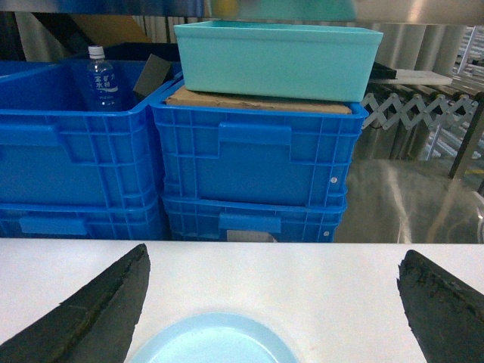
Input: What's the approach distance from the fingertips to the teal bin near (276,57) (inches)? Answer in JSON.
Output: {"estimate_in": 16.9}
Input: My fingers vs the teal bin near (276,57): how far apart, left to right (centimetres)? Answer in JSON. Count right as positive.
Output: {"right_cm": 2.8}
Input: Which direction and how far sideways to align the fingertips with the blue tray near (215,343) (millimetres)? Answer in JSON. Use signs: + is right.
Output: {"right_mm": -48}
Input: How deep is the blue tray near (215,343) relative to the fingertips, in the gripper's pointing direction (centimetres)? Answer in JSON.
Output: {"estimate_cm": 13.2}
